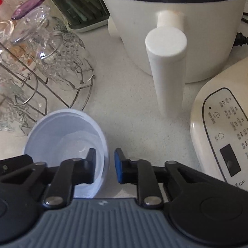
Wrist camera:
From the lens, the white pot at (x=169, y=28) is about 89mm away.
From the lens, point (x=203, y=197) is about 58mm away.
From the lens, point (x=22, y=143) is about 252mm away.
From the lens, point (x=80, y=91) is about 248mm away.
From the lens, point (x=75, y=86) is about 244mm away.
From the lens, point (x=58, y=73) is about 183mm away.
